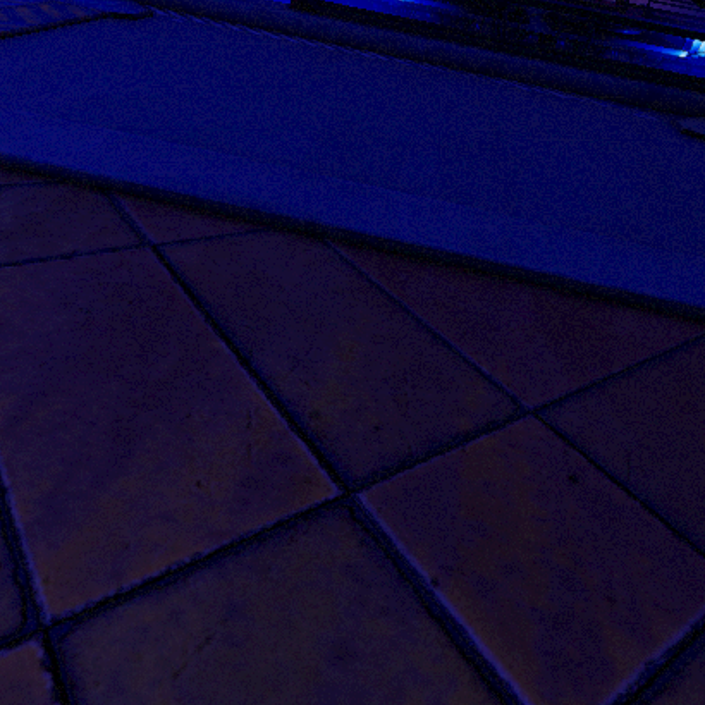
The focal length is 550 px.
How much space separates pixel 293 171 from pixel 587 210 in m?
1.32

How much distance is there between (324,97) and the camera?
10.8 feet

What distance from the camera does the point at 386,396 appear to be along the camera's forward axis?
1.06m

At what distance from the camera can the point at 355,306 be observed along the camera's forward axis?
131cm

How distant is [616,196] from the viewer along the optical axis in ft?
8.62

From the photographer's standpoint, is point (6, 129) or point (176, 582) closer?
point (176, 582)

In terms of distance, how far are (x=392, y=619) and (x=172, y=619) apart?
0.92 ft

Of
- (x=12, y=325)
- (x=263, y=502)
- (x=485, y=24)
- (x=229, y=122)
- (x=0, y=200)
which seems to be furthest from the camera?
(x=485, y=24)

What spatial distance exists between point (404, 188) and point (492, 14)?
12552 millimetres

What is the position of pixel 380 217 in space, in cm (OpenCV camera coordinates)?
(8, -38, 166)

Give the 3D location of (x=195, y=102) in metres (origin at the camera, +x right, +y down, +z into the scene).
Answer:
(-0.76, -1.20, 2.83)

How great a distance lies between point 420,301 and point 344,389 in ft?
1.35

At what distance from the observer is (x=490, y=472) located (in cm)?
94

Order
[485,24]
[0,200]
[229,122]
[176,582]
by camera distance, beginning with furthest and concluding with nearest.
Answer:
[485,24] → [229,122] → [0,200] → [176,582]

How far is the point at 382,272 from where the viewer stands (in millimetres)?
1467

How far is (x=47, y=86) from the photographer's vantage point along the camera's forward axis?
268 centimetres

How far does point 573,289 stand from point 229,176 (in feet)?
3.49

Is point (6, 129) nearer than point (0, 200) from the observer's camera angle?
No

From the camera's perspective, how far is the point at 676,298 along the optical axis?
1510mm

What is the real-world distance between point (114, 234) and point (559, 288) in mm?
1180

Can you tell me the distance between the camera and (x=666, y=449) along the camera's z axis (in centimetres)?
105

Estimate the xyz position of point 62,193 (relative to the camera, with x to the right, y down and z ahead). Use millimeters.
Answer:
(-792, -425, 1569)

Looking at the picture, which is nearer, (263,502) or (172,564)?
(172,564)
